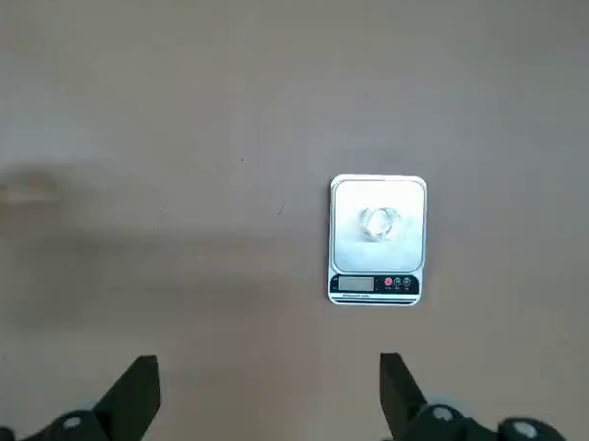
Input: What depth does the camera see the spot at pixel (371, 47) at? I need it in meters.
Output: 0.578 meters, roughly.
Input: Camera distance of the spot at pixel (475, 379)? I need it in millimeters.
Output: It's about 614 millimeters away.
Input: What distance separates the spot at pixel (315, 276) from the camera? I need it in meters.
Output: That's 0.604 meters.
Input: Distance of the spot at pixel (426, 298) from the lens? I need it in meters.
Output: Depth: 0.605 meters.
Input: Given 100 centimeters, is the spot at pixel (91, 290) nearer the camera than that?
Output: yes
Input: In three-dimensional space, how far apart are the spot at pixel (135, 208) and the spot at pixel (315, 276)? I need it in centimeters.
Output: About 30.8 centimeters, straight-line.
